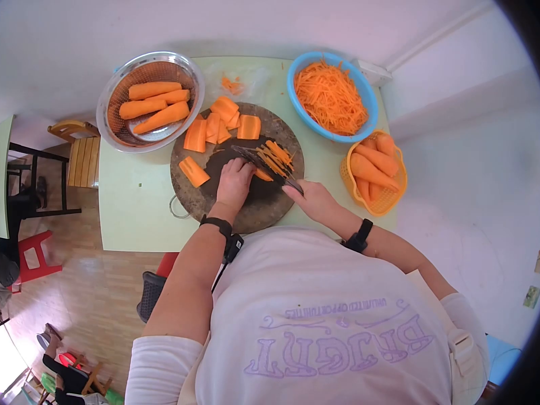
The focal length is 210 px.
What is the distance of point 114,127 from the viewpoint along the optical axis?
1.337 ft

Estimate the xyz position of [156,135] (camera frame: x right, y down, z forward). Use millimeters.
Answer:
(-312, -187, 489)

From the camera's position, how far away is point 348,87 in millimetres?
504

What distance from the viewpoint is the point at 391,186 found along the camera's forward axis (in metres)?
0.570

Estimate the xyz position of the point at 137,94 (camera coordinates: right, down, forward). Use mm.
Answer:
(-360, -303, 430)

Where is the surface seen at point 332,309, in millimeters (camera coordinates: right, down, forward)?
(67, 110, 186)

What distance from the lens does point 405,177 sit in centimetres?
58.0

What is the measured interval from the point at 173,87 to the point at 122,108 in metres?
0.157

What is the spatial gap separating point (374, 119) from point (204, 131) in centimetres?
48.6

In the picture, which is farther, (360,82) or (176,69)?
(360,82)

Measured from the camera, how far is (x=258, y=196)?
0.520 m

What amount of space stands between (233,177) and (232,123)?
0.499 feet

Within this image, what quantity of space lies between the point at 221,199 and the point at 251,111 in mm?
245

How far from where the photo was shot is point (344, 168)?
0.557 meters

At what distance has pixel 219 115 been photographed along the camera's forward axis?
47.5 centimetres

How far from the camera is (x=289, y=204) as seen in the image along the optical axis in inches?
21.12

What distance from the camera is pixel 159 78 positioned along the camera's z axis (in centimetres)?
46.7

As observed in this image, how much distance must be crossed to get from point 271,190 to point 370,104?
407mm

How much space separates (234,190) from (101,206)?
397mm
